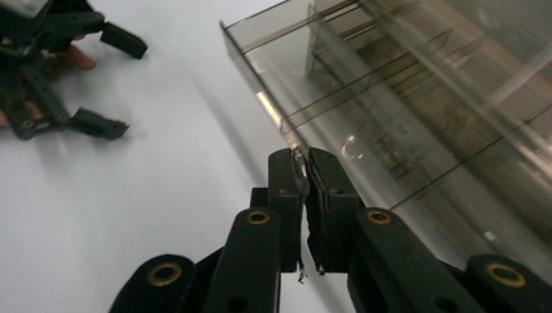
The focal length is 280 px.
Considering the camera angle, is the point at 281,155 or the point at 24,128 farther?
the point at 24,128

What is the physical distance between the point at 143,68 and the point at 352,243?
0.955 ft

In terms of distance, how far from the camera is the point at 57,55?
287mm

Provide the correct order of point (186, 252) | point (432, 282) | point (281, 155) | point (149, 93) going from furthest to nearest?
1. point (149, 93)
2. point (186, 252)
3. point (281, 155)
4. point (432, 282)

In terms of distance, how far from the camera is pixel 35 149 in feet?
0.83

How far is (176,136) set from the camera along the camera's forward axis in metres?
0.26

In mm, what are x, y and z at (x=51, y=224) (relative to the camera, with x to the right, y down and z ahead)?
(-179, 55, 224)

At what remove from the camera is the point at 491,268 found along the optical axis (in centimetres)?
5.6

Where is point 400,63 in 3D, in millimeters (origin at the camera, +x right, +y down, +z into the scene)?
(78, -58, 177)

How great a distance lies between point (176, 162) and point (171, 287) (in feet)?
0.68

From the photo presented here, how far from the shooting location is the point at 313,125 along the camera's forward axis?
0.26m

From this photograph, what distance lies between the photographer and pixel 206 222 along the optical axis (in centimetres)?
22.3

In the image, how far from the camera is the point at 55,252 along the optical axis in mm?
215

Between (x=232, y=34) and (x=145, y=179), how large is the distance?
0.461 ft

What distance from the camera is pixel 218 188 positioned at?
0.772 feet

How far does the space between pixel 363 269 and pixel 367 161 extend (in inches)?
7.30

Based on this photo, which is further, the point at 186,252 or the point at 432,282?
the point at 186,252

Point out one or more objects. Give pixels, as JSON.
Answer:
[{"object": "box", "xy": [422, 98]}, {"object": "clear plastic panel", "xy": [261, 91]}]
